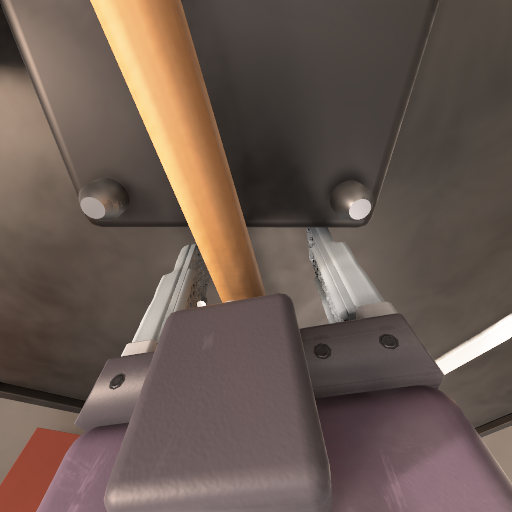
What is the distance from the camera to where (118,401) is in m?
0.07

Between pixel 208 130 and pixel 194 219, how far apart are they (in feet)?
0.09

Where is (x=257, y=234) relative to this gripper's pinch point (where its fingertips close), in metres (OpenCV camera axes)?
(0.002, -0.012, 0.019)

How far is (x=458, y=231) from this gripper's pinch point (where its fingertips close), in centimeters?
16.0

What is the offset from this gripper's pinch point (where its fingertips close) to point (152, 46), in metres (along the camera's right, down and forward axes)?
(-0.024, -0.047, -0.101)

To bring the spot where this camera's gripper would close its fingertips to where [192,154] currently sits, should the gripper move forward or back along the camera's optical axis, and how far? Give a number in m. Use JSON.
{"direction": "back", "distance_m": 0.088}

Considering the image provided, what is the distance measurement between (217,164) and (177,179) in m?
0.01

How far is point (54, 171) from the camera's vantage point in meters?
0.15

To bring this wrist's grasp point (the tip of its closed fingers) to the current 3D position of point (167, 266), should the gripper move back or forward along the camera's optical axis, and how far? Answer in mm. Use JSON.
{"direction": "forward", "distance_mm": 31}

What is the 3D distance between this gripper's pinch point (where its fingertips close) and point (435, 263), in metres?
0.16

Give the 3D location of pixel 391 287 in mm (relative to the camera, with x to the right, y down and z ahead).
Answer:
(122, 28, 211)

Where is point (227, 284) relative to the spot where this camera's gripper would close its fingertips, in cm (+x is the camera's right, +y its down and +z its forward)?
(-1.1, 1.6, -6.0)

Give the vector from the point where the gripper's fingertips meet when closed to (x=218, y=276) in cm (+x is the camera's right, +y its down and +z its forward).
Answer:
(-1.4, 1.2, -6.2)

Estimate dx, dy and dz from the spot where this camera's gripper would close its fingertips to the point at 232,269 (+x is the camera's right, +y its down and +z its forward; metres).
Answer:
(-0.008, 0.009, -0.065)

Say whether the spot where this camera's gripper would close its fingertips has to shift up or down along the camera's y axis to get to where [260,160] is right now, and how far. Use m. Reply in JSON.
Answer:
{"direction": "up", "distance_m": 0.041}

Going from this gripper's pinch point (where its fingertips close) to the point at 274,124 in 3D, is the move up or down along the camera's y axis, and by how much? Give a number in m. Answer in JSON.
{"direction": "up", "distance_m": 0.054}

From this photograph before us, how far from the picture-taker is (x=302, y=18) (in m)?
0.09

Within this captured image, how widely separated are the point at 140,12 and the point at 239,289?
3.37 inches

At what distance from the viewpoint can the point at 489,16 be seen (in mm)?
116

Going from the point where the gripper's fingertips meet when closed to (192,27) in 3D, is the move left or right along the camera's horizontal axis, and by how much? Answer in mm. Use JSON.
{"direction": "left", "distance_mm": 22}
